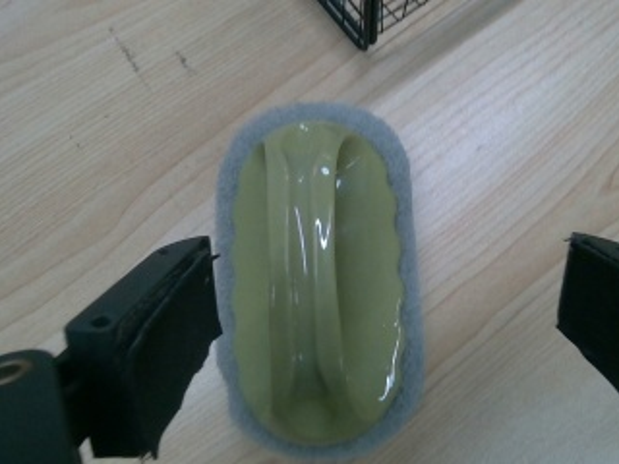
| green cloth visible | False |
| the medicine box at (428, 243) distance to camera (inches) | Not in the image |
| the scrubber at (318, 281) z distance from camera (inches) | 6 |
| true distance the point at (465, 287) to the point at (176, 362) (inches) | 5 |
